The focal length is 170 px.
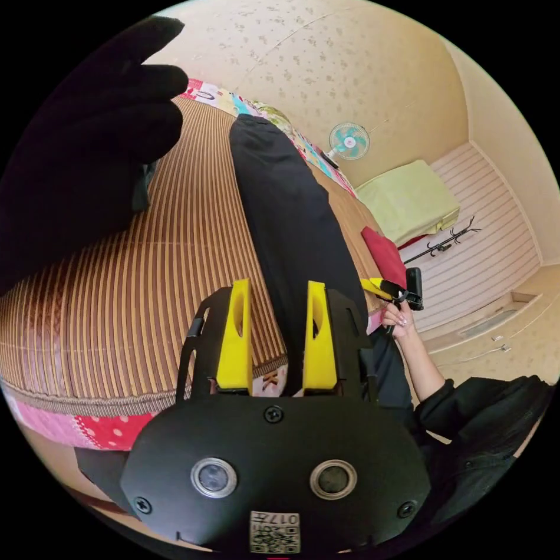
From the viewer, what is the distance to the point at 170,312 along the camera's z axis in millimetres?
135

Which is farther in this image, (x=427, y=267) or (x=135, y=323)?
(x=427, y=267)

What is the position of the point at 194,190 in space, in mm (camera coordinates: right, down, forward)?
(-128, -135, 212)

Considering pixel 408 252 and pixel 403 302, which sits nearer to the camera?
pixel 403 302

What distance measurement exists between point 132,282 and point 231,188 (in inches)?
8.75

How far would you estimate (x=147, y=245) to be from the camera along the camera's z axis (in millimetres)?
143

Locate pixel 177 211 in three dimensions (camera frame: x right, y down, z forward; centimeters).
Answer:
(-13.1, -8.9, 18.2)

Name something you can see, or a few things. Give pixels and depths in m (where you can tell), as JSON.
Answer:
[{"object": "fan", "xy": [348, 141]}, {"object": "patchwork quilt", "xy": [90, 421]}, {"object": "black pants", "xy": [290, 220]}, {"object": "red cloth", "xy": [384, 256], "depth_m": 0.702}]

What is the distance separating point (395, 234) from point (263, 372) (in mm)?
2333

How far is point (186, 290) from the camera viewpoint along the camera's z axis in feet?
0.507

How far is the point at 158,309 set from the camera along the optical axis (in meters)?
0.130

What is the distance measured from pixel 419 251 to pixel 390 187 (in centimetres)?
100.7

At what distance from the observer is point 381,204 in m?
1.897

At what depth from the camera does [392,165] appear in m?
1.683

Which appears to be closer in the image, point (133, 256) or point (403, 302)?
point (133, 256)

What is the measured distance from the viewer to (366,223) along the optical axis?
982mm

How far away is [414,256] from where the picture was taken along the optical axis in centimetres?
196.6

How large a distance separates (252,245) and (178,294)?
0.124m
